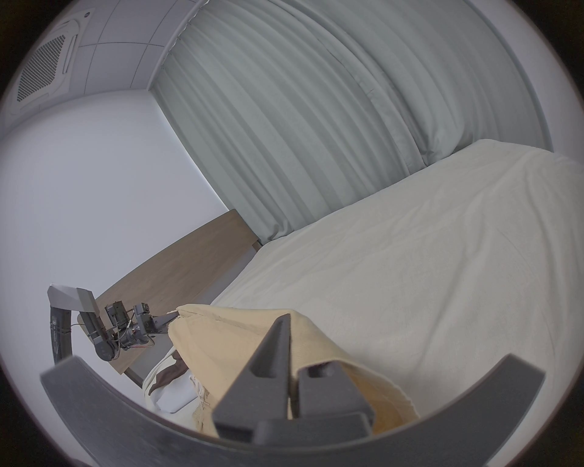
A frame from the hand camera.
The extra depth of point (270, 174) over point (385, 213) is 0.604 meters.
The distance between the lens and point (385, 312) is 0.262 meters.
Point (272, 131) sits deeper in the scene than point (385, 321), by 0.784 meters.
